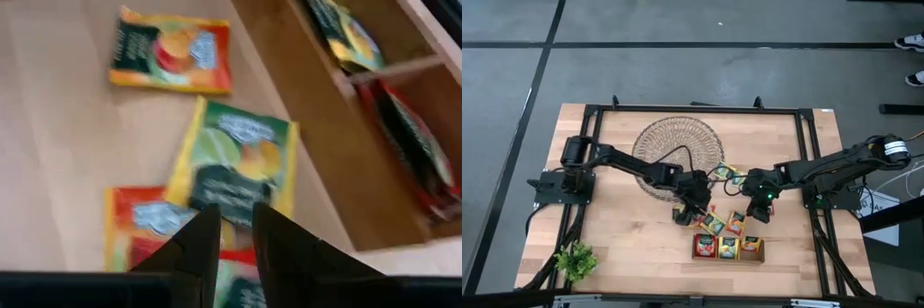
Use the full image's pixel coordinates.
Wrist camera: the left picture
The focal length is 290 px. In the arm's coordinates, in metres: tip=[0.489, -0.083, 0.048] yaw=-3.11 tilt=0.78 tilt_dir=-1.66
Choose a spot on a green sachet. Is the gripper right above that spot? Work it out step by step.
Green sachet: at (232, 168)
Spot straight below the gripper: (221, 237)
Error right in the image: about 0.006 m
Error up in the image: about 0.036 m
Image right, in the arm's axes = (cos(yaw), sin(yaw)) = (cos(-3.11), sin(-3.11)) = (-1.000, -0.032)
Image up, in the arm's axes = (-sin(yaw), cos(yaw)) = (0.032, -1.000)
Move = error right * image right + error up * image up = 0.006 * (-1.000, -0.032) + 0.036 * (0.032, -1.000) = (-0.005, -0.036) m
Goal = tip + move = (0.489, -0.083) + (-0.005, -0.036) = (0.484, -0.119) m
Length of the move = sqrt((-0.005)^2 + (-0.036)^2) = 0.036 m
Lined up (within 0.02 m)? 0.036 >= 0.02, so no
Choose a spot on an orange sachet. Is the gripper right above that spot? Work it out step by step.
Orange sachet: at (171, 52)
Spot straight below the gripper: (221, 237)
Error right in the image: about -0.031 m
Error up in the image: about 0.115 m
Image right, in the arm's axes = (cos(yaw), sin(yaw)) = (cos(-3.11), sin(-3.11)) = (-1.000, -0.032)
Image up, in the arm's axes = (-sin(yaw), cos(yaw)) = (0.032, -1.000)
Move = error right * image right + error up * image up = -0.031 * (-1.000, -0.032) + 0.115 * (0.032, -1.000) = (0.035, -0.114) m
Goal = tip + move = (0.489, -0.083) + (0.035, -0.114) = (0.524, -0.197) m
Length of the move = sqrt(0.035^2 + (-0.114)^2) = 0.119 m
Lined up (within 0.02 m)? 0.119 >= 0.02, so no
